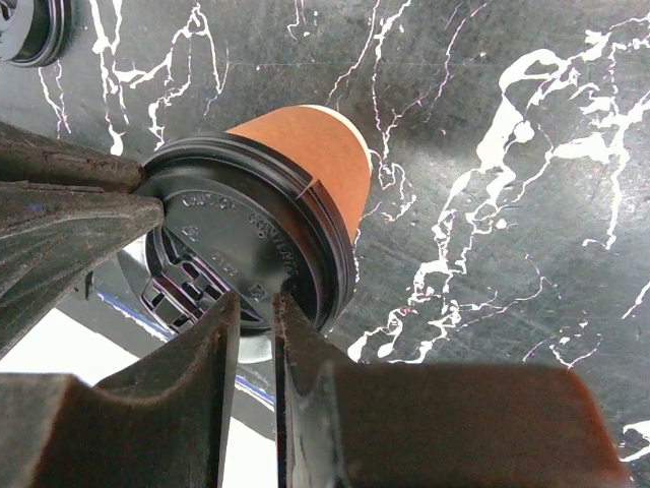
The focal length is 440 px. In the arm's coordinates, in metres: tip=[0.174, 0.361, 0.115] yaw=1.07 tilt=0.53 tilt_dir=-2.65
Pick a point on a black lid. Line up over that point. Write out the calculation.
Black lid: pixel (249, 238)
Where the gripper would land: (255, 296)
Error right in the image ≈ -0.001 m
Error up in the image ≈ 0.023 m
Image right, in the arm's axes = (cos(yaw), sin(yaw)) = (cos(1.07), sin(1.07)) = (0.480, 0.877)
Image up, in the arm's axes = (-sin(yaw), cos(yaw)) = (-0.877, 0.480)
Move = error right × image right + error up × image up = -0.001 × (0.480, 0.877) + 0.023 × (-0.877, 0.480) = (-0.021, 0.010) m
Goal = tip + move = (0.174, 0.361) + (-0.021, 0.010) = (0.153, 0.371) m
Length of the move = √((-0.021)² + 0.010²) = 0.023 m
Lined up before the move (within 0.02 m)? 0.023 ≥ 0.02, so no
